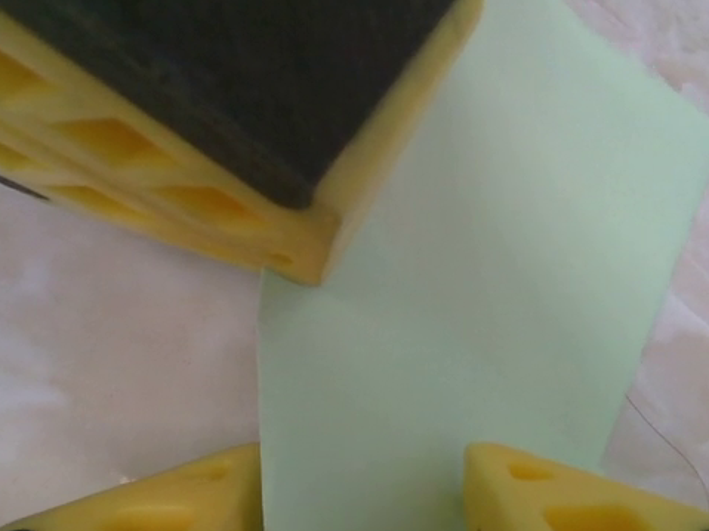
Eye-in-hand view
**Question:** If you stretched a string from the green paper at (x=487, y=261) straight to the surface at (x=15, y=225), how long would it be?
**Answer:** 4 in

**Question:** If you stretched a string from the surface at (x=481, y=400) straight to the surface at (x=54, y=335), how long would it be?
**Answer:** 3 in

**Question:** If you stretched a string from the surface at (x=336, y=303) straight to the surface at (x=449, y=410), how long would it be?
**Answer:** 1 in

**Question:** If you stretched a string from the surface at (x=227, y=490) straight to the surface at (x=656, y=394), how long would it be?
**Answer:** 4 in

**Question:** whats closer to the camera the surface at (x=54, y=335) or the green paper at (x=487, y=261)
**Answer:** The surface at (x=54, y=335)

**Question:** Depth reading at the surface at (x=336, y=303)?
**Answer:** 4 in

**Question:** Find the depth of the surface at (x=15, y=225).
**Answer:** 4 in

